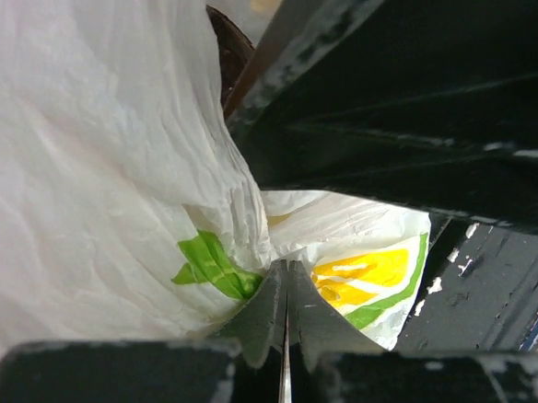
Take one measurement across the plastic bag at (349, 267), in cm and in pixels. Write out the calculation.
Actual size ≈ 5.9 cm
Endpoints: (277, 251), (420, 283)
Apparent size = √((420 − 277)² + (283 − 251)²) = 147 px
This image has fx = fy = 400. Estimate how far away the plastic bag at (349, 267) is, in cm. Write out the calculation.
Depth = focal length × actual size / apparent size = 400 × 5.9 / 147 = 16.1 cm
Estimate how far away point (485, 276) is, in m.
0.187
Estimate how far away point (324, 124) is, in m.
0.070
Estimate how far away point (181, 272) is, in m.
0.152
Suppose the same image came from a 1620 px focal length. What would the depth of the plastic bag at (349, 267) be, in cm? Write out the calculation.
Depth = focal length × actual size / apparent size = 1620 × 5.9 / 147 = 65.0 cm
